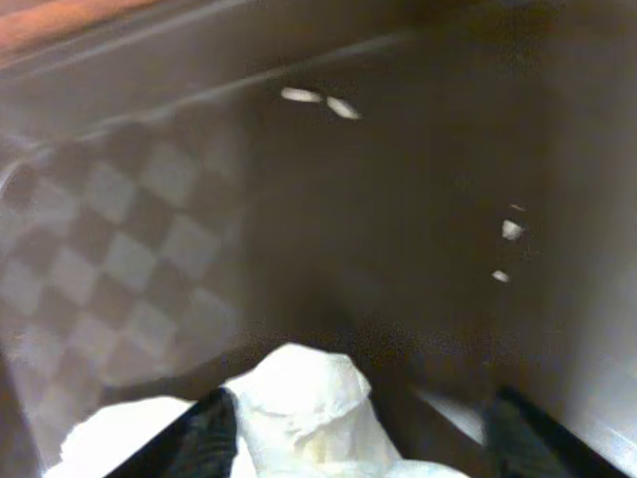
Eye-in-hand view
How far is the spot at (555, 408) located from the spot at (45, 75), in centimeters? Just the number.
14.0
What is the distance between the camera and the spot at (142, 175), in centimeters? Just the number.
11.4
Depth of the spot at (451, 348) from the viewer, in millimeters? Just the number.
98
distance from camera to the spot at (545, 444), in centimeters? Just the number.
6.4
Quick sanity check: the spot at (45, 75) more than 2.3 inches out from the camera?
yes
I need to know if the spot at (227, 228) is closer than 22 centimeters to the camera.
yes
